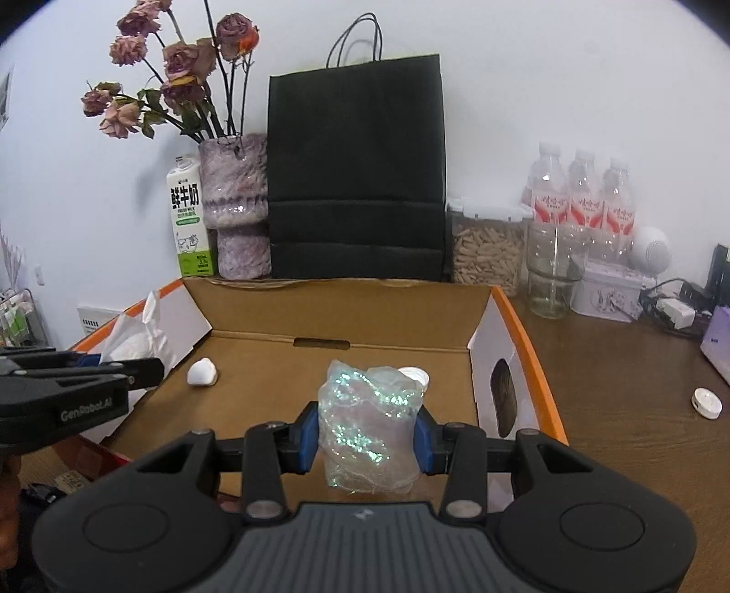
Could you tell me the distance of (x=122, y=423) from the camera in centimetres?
22.8

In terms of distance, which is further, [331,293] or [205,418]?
[331,293]

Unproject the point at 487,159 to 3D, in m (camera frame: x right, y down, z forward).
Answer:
(0.189, -0.265, 0.457)

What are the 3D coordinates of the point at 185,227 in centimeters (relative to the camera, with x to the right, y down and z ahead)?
(-32.9, -18.6, 53.7)

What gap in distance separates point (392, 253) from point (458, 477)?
0.406m

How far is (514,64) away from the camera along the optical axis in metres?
0.366

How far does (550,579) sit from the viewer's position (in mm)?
35

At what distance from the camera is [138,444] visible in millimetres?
211

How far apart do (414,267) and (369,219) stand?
0.089 metres

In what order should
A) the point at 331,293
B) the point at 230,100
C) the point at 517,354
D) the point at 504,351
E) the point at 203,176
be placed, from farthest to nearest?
the point at 203,176
the point at 230,100
the point at 331,293
the point at 504,351
the point at 517,354

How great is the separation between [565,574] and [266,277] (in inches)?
22.36

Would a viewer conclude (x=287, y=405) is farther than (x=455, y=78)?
No

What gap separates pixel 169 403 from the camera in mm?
256

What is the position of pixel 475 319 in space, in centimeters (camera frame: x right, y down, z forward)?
(10.2, -0.9, 30.4)

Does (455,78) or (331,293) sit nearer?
(331,293)

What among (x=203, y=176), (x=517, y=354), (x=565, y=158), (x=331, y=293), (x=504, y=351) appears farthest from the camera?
(x=203, y=176)

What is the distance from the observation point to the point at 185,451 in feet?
0.254

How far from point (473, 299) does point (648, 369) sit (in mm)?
225

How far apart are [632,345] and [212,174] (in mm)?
631

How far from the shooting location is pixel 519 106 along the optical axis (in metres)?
0.400

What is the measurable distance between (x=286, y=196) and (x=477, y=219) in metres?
0.268

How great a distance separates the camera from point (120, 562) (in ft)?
0.108

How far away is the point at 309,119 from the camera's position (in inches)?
15.78
